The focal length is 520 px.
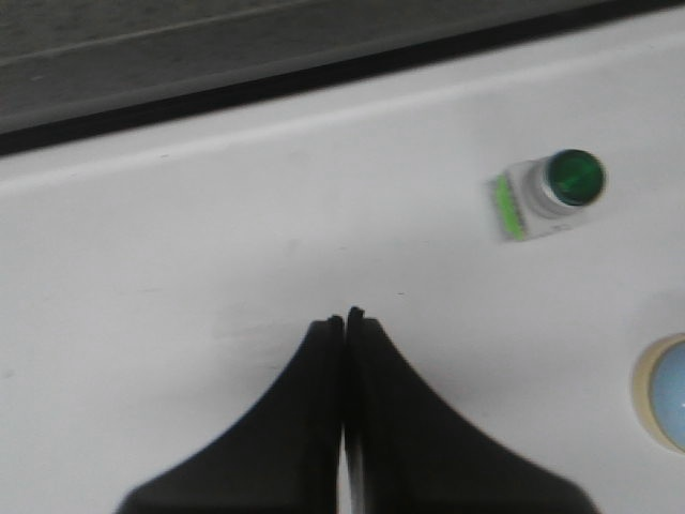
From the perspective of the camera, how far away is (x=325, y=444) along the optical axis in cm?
7.5

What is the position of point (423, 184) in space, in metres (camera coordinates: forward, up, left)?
(0.305, 0.028, -0.046)

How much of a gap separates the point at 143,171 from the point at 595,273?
0.26m

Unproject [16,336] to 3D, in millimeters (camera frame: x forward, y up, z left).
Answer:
(276, -54, 171)

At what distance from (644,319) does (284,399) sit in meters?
0.28

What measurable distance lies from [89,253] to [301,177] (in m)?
0.12

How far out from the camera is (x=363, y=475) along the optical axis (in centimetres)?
8.3

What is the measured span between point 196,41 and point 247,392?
0.574 feet

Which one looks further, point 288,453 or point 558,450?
point 558,450

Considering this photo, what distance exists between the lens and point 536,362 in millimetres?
290

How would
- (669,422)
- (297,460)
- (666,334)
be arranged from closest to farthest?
1. (297,460)
2. (669,422)
3. (666,334)

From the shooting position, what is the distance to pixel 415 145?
1.013 feet

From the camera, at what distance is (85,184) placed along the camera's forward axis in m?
0.29

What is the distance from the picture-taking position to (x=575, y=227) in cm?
30.5

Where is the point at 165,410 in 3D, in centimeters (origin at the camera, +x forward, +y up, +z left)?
(27.5, -9.2, 9.3)

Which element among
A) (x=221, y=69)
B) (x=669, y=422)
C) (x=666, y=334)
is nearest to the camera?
(x=221, y=69)

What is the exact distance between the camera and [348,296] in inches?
11.46

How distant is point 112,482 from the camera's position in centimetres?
26.7

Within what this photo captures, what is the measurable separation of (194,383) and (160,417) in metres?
0.02

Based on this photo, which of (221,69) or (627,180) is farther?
(627,180)

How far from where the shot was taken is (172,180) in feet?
0.97

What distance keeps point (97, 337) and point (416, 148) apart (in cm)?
20.4

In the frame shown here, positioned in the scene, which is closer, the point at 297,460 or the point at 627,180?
the point at 297,460
